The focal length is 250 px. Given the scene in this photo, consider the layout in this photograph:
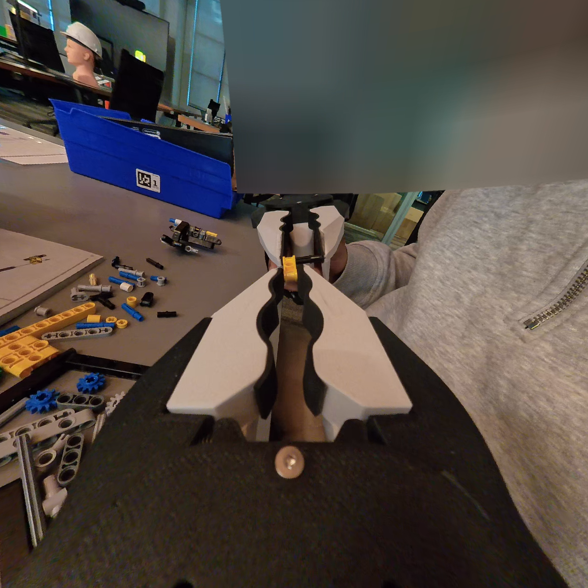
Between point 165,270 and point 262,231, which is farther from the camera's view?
point 165,270

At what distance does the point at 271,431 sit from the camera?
0.181 metres

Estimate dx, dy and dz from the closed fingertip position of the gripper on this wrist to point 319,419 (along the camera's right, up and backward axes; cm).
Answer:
(2.1, -11.7, -4.9)

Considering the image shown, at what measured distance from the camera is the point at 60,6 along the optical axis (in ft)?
14.005

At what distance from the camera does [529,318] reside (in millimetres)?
158

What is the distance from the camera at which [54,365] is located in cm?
15.5

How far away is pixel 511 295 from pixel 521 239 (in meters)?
0.042

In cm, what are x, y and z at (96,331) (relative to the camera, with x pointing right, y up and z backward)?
(-15.1, -2.9, -18.8)

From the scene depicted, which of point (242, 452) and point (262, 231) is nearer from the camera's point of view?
point (242, 452)

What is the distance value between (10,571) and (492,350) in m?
0.260

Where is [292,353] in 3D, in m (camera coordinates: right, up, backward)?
(-0.001, -0.061, -0.252)

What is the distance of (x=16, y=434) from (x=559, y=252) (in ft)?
1.066

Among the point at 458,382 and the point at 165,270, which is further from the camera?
the point at 165,270

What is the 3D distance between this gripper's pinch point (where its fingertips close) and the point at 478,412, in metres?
0.149

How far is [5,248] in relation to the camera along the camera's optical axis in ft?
0.745

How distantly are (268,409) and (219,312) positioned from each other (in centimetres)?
4.1

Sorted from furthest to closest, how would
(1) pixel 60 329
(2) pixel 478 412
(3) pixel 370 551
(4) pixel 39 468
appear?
(1) pixel 60 329
(2) pixel 478 412
(4) pixel 39 468
(3) pixel 370 551

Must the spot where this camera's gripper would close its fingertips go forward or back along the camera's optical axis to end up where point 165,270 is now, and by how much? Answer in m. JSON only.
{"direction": "forward", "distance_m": 0.135}

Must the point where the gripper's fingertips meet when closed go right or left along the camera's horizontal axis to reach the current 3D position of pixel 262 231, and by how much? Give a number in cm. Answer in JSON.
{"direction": "left", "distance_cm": 2.5}

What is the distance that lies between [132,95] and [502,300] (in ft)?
8.812

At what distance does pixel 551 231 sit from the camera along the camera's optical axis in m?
0.163

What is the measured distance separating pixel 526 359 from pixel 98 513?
20.5cm

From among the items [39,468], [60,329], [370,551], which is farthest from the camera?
[60,329]

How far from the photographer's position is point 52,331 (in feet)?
0.586

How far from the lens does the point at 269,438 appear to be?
176 millimetres

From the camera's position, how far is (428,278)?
0.235 meters

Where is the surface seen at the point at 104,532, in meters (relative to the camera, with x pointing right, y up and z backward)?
(-0.032, -0.040, -0.041)
